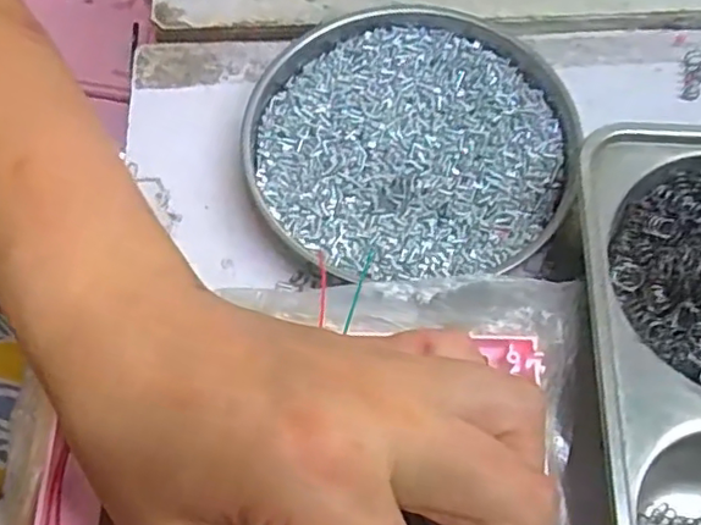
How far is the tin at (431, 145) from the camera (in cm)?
29.3
